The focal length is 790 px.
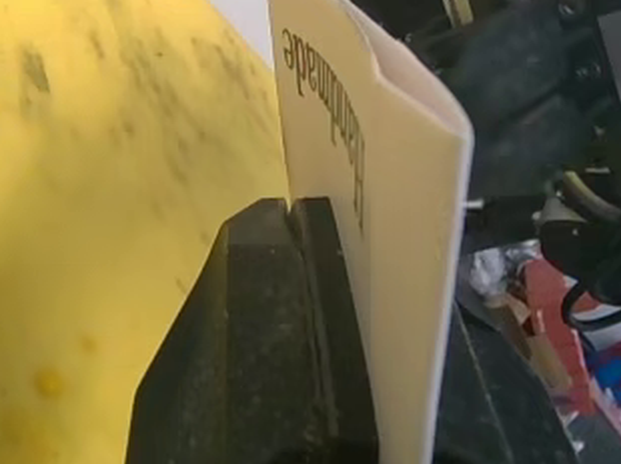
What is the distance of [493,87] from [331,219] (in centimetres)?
6.9

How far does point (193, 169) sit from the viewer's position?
0.951 ft

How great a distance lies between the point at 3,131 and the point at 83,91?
5.0cm

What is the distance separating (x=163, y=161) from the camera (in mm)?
275

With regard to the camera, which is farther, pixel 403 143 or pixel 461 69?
pixel 461 69

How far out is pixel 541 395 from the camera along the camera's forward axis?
7.2cm

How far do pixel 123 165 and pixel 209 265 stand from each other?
0.18 m

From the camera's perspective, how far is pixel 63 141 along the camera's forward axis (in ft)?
0.76

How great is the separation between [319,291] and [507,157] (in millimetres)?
81

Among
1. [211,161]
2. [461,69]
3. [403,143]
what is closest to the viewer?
[403,143]

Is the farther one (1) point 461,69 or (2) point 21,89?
(2) point 21,89

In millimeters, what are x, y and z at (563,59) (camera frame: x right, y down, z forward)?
(50, -34, 157)

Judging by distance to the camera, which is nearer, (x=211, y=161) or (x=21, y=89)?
(x=21, y=89)

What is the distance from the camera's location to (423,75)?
62 mm

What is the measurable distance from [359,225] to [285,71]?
45 millimetres

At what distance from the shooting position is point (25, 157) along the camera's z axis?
211 millimetres

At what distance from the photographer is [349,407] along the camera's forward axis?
62 millimetres

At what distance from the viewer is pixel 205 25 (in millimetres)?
375

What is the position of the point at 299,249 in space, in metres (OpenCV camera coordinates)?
(-0.001, 0.002, 0.078)

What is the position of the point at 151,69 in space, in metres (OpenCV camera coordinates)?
(-0.063, -0.064, 0.303)

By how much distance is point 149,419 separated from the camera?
0.210 ft

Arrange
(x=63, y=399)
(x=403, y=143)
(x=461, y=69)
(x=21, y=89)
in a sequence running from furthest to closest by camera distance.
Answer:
(x=21, y=89)
(x=63, y=399)
(x=461, y=69)
(x=403, y=143)
